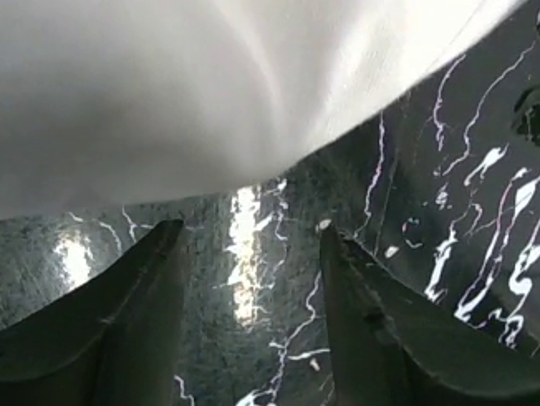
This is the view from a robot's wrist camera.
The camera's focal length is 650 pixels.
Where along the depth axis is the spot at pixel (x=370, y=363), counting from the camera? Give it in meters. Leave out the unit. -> 0.086
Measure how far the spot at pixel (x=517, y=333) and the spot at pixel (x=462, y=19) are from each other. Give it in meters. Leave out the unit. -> 0.337
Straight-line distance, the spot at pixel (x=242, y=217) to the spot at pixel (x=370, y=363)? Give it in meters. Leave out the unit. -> 0.123
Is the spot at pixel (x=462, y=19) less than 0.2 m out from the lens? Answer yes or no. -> yes
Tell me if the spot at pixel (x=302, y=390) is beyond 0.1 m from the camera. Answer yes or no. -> yes
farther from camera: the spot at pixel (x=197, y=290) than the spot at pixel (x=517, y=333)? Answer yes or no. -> no
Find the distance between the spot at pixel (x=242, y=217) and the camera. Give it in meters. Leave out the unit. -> 0.206
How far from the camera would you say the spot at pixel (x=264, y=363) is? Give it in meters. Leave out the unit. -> 0.269
